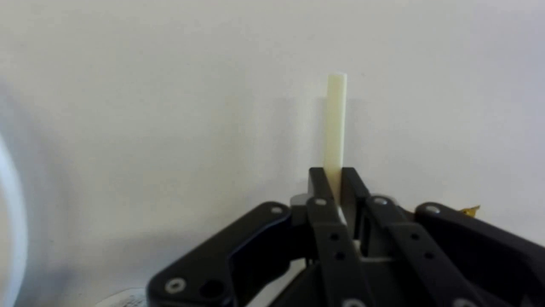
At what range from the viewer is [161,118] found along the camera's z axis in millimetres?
163

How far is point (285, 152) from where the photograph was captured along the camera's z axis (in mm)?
183

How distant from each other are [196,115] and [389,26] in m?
0.119

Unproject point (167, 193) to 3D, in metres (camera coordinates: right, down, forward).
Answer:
(-0.060, 0.022, 0.175)

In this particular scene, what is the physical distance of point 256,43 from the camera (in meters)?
0.163

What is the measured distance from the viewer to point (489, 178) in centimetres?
22.0

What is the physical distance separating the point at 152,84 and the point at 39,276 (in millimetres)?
124

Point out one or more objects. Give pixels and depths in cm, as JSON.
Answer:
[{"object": "white fork", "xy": [336, 115], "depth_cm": 16.4}]

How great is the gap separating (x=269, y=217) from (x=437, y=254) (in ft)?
0.181

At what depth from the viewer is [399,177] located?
0.204 metres

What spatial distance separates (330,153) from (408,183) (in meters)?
0.074

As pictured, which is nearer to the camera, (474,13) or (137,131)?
(137,131)

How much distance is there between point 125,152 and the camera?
0.164 metres

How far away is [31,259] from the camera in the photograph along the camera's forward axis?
16.9 cm

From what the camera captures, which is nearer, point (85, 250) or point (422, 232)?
point (422, 232)

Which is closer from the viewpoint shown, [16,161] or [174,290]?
[174,290]

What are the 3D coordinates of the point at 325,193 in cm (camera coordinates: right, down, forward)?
(2.2, 1.7, 13.7)

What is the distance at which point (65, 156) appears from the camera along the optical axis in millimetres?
159
